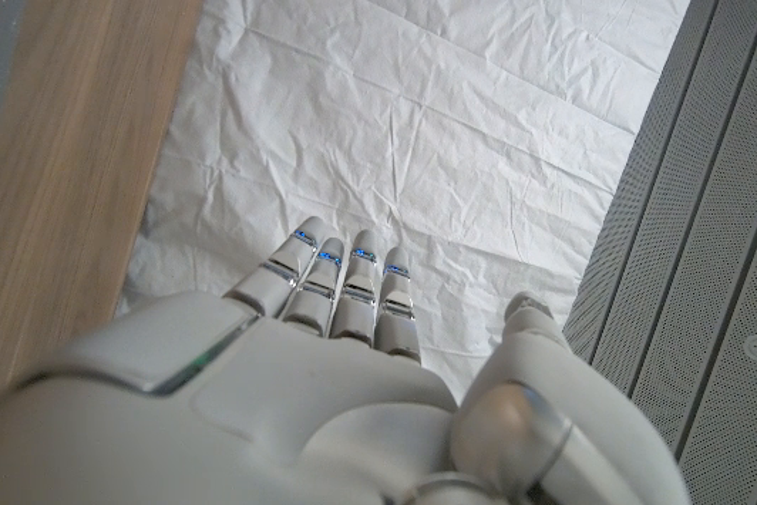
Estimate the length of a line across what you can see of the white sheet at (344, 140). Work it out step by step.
Actual span ≈ 82.1 cm
Endpoints: (179, 98), (606, 207)
Span in pixels = √((606 - 179)² + (207 - 98)²) = 441 px
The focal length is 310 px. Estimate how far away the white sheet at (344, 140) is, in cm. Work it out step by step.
Depth = focal length · actual span / span in pixels = 310 · 82.1 / 441 = 57.7 cm
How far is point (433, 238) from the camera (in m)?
0.599
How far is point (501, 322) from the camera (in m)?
0.680
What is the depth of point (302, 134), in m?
0.515
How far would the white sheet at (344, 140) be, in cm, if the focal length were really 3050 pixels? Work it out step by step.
Depth = focal length · actual span / span in pixels = 3050 · 82.1 / 441 = 567.8 cm
